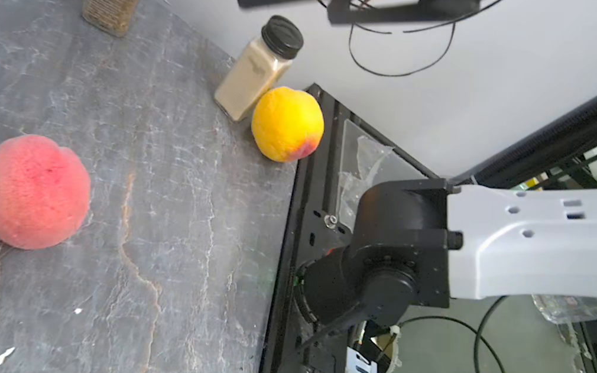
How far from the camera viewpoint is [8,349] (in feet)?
0.711

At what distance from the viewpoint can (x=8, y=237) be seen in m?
0.220

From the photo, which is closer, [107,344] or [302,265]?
[107,344]

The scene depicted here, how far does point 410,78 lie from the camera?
59.6 cm

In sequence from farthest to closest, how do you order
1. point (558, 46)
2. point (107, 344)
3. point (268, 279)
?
1. point (558, 46)
2. point (268, 279)
3. point (107, 344)

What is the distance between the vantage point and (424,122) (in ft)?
2.108

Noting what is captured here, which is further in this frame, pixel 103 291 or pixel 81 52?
pixel 81 52

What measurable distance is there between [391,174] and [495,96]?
0.513ft

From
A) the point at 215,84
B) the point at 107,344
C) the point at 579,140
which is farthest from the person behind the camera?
the point at 579,140

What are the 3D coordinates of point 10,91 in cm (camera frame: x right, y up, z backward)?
(-24.5, 7.8, -29.4)

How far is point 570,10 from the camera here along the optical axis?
52.9cm

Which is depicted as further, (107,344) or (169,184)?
(169,184)

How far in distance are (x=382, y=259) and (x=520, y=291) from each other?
0.083 m

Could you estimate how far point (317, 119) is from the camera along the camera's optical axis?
0.443m

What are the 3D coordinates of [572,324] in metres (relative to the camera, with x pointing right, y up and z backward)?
(0.423, -0.211, -0.761)

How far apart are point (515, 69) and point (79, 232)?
21.60 inches

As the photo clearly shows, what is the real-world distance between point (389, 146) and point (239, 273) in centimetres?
34.9

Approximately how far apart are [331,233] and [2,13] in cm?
39.5

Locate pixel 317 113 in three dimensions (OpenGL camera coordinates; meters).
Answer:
(0.015, 0.072, -0.443)

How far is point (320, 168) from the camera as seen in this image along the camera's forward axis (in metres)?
0.523

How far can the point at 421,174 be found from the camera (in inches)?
26.41

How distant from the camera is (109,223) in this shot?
0.990 ft

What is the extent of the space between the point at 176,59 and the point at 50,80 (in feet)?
0.506
